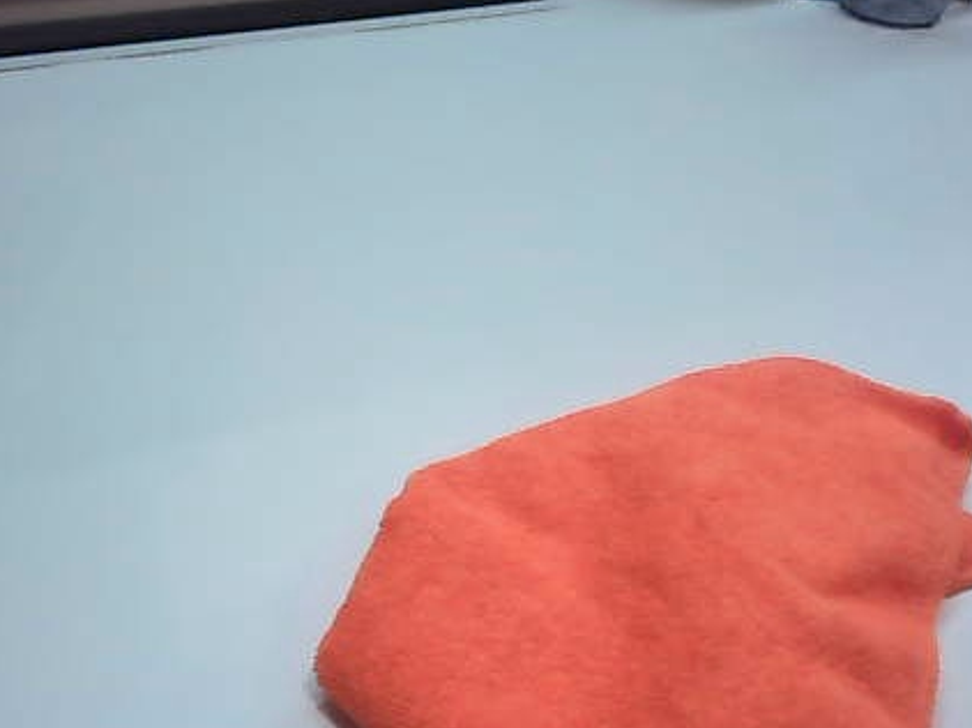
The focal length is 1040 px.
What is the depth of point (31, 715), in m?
0.25
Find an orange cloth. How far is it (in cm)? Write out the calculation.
Location: (650, 611)
Edge pixels: (336, 622), (934, 683)
Size in the image = √((934 − 336)² + (683 − 622)²) = 601 px
True size ≈ 14.5 cm
Depth = focal length × true size / size in the image = 1040 × 14.5 / 601 = 25.1 cm
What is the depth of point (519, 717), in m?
0.24
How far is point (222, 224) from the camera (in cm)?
42.9
